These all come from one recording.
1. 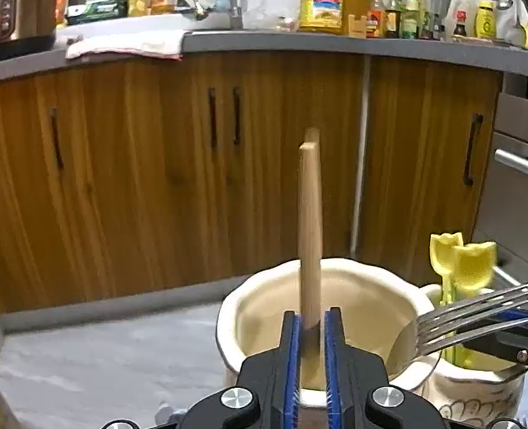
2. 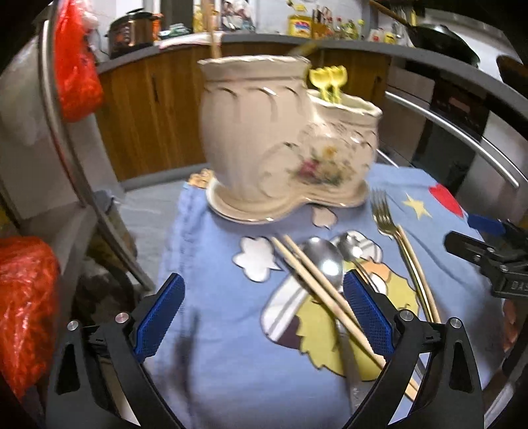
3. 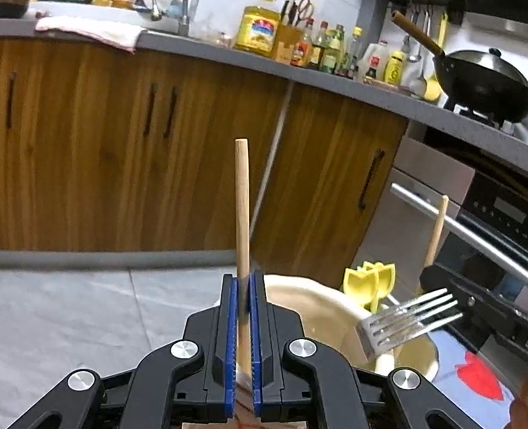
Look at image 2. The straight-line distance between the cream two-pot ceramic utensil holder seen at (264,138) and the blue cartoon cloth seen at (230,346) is 14.3cm.
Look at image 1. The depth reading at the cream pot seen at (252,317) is 15.2cm.
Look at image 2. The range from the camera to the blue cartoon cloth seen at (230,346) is 11.9cm.
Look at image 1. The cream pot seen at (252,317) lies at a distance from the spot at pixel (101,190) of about 88.2cm.
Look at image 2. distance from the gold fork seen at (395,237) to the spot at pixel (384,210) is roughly 4.4cm
